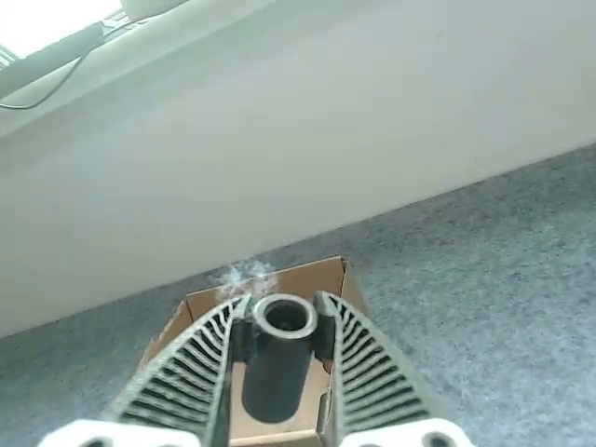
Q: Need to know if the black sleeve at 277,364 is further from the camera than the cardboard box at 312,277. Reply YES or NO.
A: NO
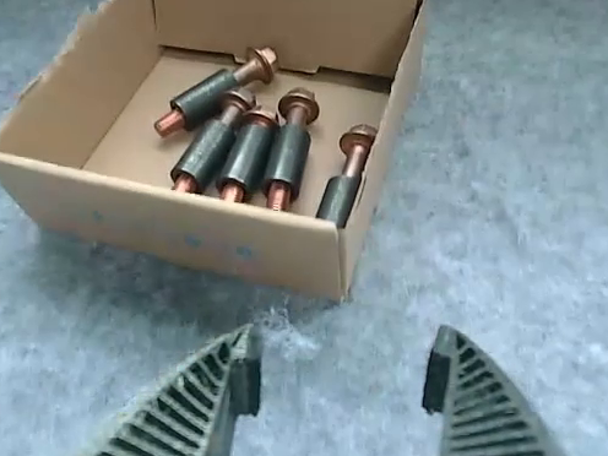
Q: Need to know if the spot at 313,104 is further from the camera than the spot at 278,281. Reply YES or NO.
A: YES
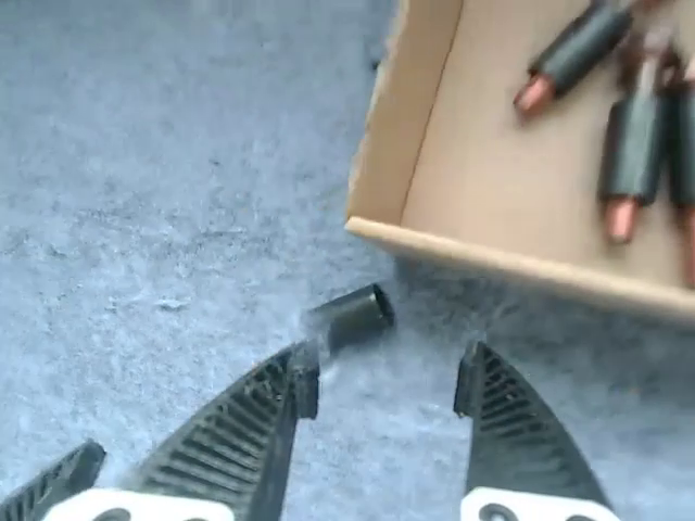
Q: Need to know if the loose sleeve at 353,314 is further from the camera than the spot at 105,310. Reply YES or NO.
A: NO
